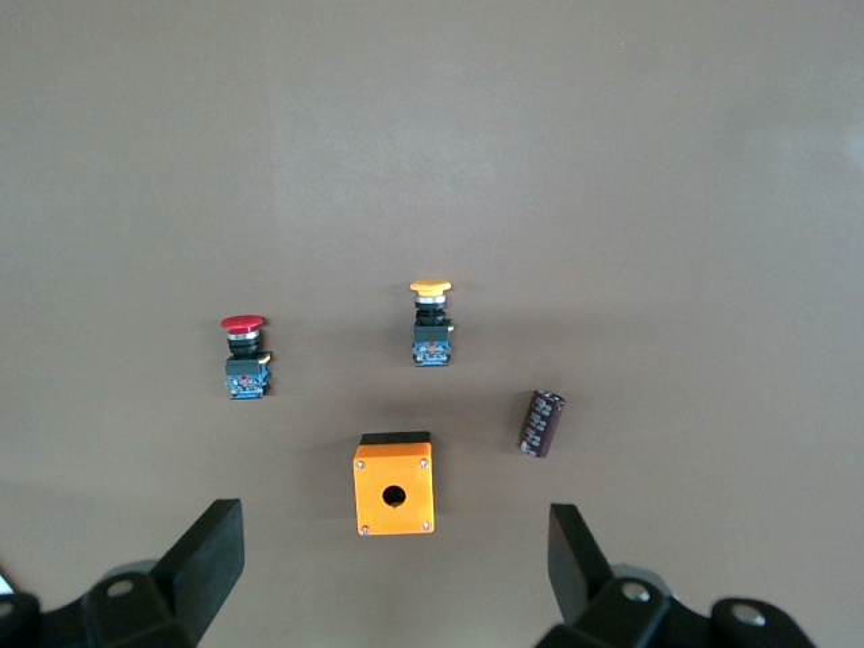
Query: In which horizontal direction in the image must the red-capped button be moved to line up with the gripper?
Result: right
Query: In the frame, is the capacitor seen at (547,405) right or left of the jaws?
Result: right
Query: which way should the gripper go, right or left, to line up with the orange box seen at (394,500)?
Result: left
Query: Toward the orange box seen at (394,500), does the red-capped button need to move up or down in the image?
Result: down
